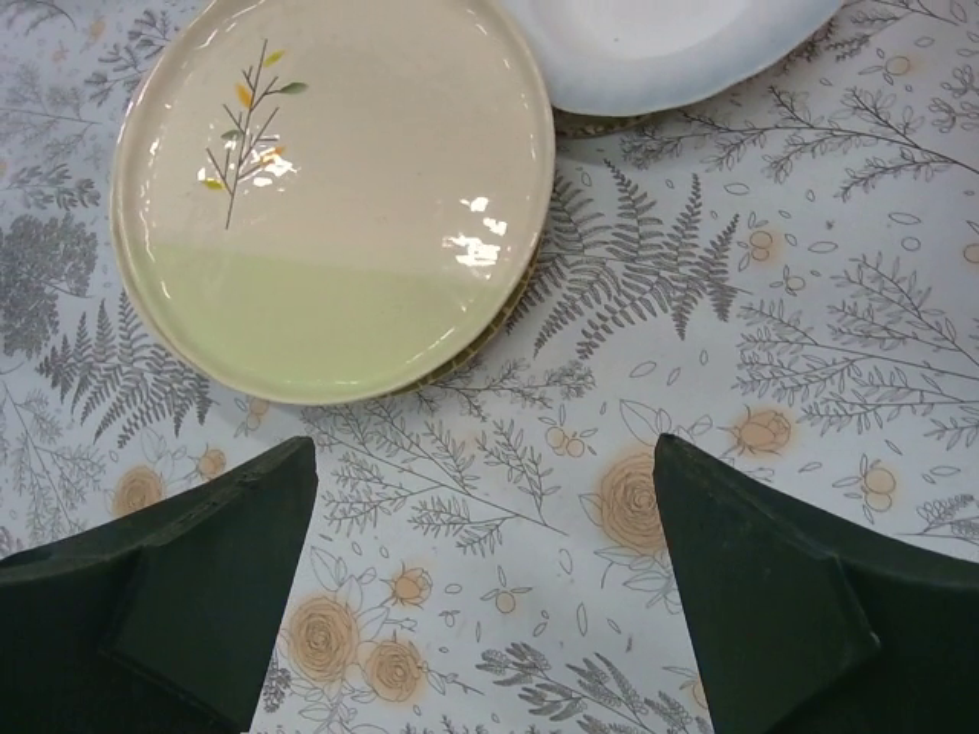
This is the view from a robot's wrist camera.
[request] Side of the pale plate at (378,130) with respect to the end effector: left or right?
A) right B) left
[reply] B
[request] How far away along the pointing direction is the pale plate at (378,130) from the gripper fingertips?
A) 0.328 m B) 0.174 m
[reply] B
